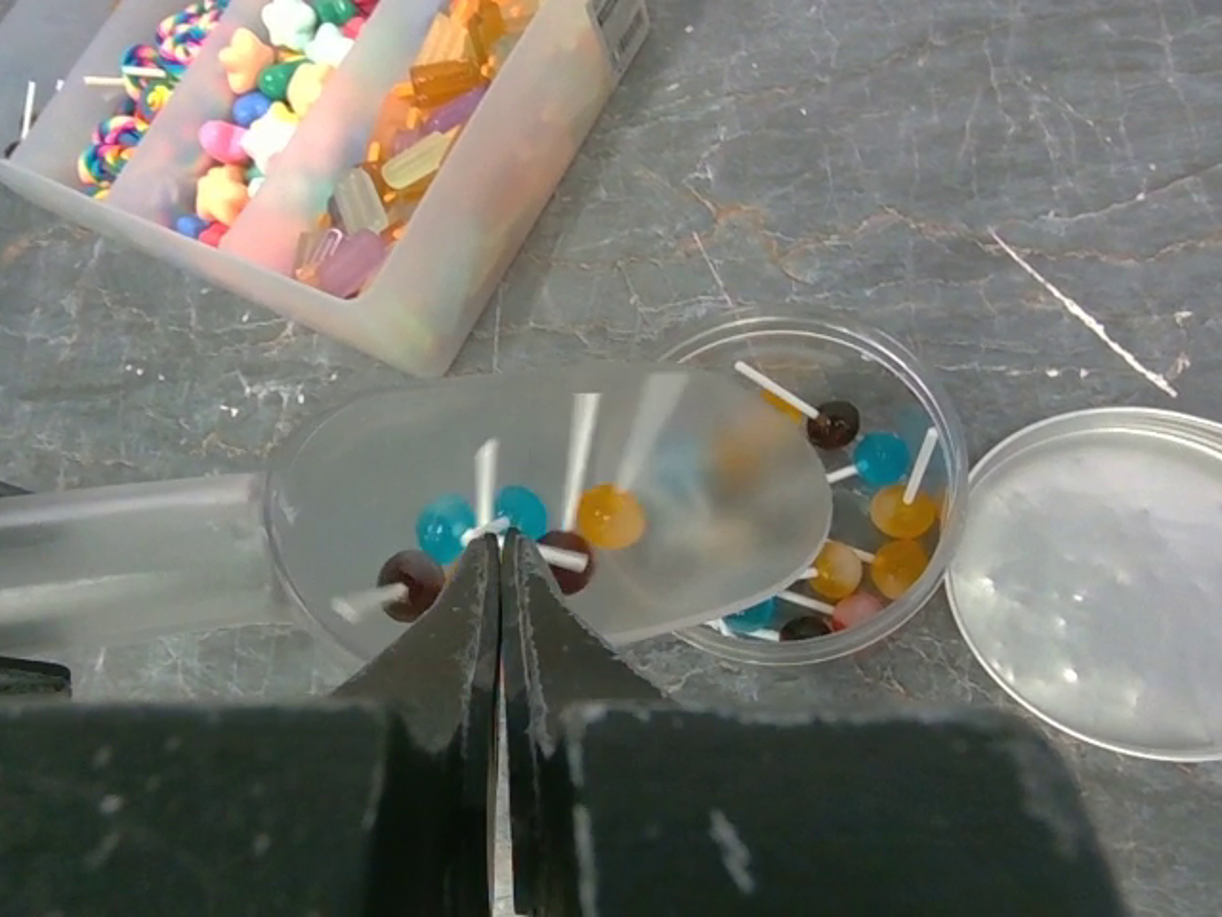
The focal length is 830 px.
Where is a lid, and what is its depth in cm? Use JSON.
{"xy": [1137, 574], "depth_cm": 20.3}
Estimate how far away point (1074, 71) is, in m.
0.253
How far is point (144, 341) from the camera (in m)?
0.362
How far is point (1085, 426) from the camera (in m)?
0.216
